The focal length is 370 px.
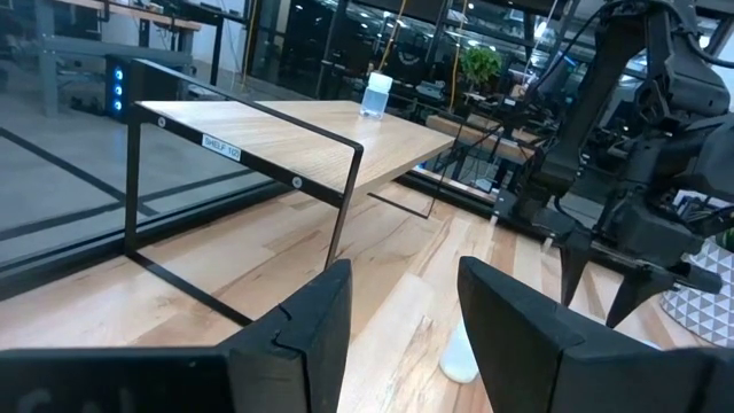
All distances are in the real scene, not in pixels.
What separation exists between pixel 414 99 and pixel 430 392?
307.3 centimetres

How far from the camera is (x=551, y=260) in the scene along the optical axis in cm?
63.5

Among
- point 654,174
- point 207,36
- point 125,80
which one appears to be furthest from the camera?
point 207,36

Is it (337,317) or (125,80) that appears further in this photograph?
(125,80)

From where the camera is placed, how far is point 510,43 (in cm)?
313.9

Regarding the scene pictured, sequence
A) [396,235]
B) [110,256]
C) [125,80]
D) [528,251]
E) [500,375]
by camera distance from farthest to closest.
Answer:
[125,80], [528,251], [396,235], [110,256], [500,375]

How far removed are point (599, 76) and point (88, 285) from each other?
698 millimetres

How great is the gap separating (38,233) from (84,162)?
2.793 ft

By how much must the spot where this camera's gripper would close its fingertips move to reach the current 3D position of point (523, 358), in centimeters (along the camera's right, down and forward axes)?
(1.9, 0.9, -4.0)

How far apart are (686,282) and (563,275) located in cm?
11.2

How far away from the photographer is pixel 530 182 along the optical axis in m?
0.685

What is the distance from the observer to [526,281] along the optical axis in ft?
1.778

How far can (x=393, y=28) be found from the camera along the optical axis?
3.348 metres

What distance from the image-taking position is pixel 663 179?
1.205ft

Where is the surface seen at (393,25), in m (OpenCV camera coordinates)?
(0.209, -1.669, 3.345)

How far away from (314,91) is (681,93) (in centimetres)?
376.0

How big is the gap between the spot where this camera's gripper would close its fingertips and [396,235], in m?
0.448

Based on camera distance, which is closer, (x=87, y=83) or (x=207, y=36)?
(x=87, y=83)

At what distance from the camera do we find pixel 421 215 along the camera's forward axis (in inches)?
25.97

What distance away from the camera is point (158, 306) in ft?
1.004

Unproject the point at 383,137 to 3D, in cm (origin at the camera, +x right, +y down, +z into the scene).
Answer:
(1.5, -8.8, 44.9)

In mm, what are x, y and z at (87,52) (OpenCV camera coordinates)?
(-2176, -1215, 2821)

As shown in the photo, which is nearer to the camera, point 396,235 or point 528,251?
point 396,235

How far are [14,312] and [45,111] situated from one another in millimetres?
3450

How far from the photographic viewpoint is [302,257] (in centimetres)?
43.4

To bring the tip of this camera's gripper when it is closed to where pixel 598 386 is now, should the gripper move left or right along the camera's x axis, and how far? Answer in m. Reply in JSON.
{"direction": "right", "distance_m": 0.021}

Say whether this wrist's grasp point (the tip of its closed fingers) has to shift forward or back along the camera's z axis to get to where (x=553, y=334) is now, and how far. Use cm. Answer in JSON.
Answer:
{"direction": "back", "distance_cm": 4.7}
